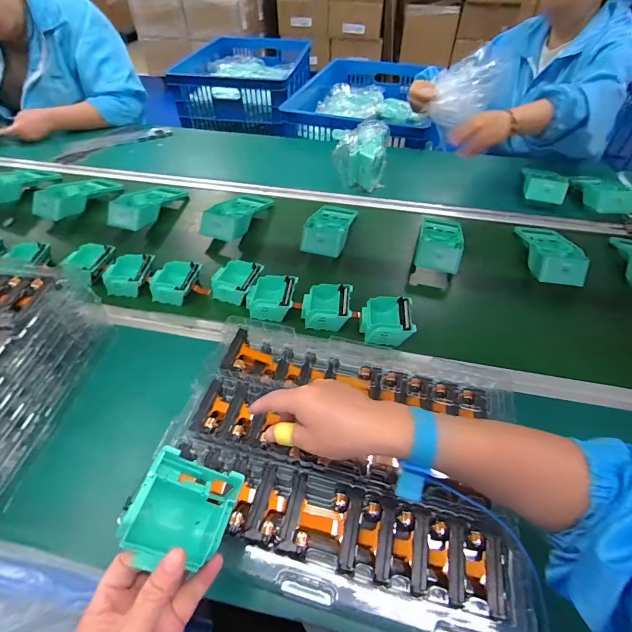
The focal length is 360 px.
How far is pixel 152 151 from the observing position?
3.505 feet

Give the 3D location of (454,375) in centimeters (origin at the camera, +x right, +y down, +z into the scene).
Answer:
(18.0, 7.7, 46.4)

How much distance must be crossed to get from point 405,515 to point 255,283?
1.362ft

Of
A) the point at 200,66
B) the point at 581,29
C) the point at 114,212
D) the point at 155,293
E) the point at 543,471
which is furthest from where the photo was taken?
the point at 200,66

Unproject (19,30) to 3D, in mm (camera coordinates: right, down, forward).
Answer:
(-874, -840, 1054)

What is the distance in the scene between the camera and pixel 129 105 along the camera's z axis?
1.188 metres

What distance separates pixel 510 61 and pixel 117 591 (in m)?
1.512

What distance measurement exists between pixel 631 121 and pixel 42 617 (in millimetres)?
2883

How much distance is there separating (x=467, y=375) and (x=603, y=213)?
71.3 cm

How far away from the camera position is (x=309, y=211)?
2.865ft

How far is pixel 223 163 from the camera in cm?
109.1

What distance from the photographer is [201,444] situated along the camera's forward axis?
0.398m

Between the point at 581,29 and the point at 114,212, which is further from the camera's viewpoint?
the point at 581,29

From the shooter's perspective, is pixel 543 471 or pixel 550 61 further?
pixel 550 61

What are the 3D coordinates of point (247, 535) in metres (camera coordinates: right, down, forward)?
(-0.065, 0.209, 0.341)

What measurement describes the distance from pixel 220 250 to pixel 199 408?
40.6cm

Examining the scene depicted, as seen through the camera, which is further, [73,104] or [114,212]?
[73,104]

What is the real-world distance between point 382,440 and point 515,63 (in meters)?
1.345

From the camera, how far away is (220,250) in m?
0.744

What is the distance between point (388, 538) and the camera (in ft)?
1.122

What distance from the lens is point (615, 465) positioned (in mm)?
281

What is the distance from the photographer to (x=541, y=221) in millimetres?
806

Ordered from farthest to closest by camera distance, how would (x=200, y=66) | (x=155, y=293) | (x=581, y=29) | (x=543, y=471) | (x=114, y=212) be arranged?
(x=200, y=66) → (x=581, y=29) → (x=114, y=212) → (x=155, y=293) → (x=543, y=471)
